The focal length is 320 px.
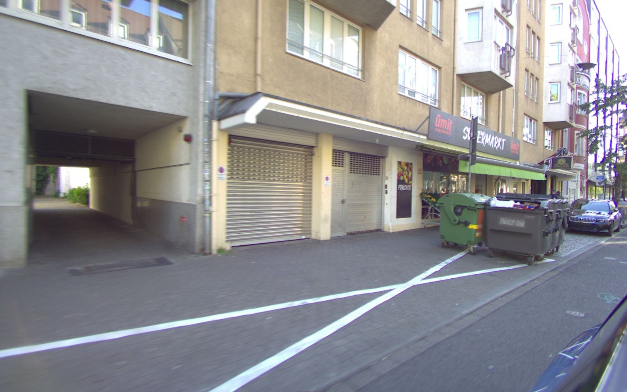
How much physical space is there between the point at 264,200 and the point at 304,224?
154cm

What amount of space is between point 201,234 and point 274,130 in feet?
10.2

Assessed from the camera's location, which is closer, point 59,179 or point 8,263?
point 8,263

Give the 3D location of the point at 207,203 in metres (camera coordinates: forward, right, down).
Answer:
(6.91, -2.17, 0.23)

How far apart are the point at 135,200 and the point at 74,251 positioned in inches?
185

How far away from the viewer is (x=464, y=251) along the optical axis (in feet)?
26.8

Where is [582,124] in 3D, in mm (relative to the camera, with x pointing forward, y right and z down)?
(29484, 24809, -5925)

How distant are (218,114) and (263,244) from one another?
3243 millimetres

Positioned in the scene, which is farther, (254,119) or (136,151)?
(136,151)

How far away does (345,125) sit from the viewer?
27.5ft

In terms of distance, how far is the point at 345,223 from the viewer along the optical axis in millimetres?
10389

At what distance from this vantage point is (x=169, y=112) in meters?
7.08

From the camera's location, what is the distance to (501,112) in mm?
17740

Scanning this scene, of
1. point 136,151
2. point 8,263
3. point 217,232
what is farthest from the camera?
point 136,151

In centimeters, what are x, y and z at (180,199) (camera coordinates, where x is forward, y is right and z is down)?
(781, -310, 16)

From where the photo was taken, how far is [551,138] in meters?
24.8

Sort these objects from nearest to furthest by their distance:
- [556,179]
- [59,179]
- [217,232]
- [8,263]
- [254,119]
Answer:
[8,263] → [217,232] → [254,119] → [556,179] → [59,179]

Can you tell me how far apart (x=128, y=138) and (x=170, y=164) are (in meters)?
3.88

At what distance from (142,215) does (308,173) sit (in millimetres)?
5616

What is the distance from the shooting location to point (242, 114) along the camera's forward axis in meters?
6.39

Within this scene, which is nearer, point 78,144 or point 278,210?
point 278,210

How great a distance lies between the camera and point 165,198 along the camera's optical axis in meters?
8.72

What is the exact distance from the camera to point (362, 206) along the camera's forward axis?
11.0m
